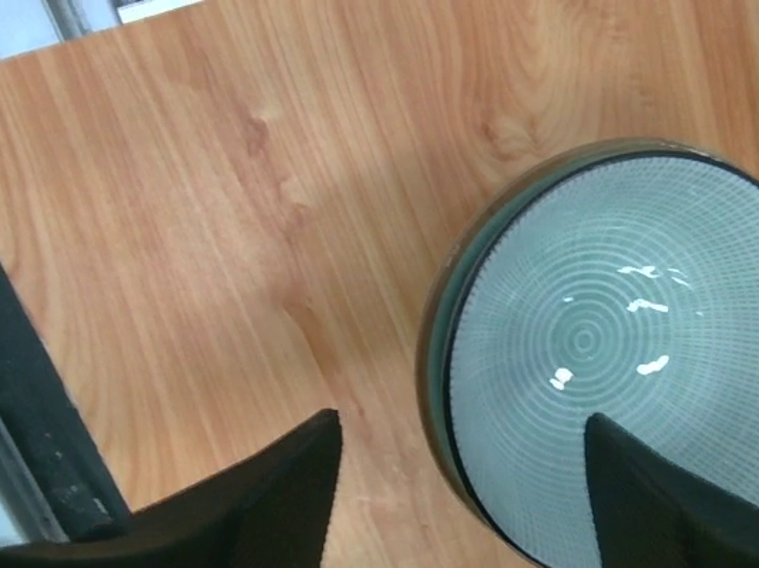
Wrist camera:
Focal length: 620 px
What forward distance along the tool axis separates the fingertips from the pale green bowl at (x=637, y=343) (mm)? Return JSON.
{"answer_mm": 44}
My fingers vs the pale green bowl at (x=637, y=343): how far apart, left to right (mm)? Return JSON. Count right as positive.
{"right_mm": 55}
